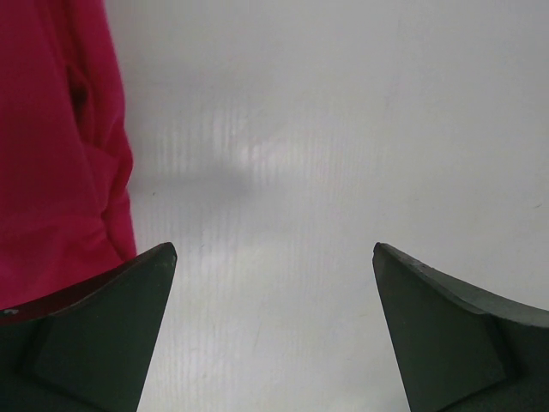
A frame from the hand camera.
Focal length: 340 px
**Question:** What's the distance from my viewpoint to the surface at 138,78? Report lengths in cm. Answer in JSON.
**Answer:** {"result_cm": 16.1}

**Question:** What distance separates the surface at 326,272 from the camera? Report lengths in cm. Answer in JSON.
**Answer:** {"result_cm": 25.0}

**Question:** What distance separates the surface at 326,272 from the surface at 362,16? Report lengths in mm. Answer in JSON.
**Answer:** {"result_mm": 170}

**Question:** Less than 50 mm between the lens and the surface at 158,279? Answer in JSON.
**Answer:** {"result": false}

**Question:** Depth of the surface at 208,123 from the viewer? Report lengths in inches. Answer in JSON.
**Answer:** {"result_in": 7.1}

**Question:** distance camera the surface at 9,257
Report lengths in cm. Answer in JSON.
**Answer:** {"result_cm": 13.9}

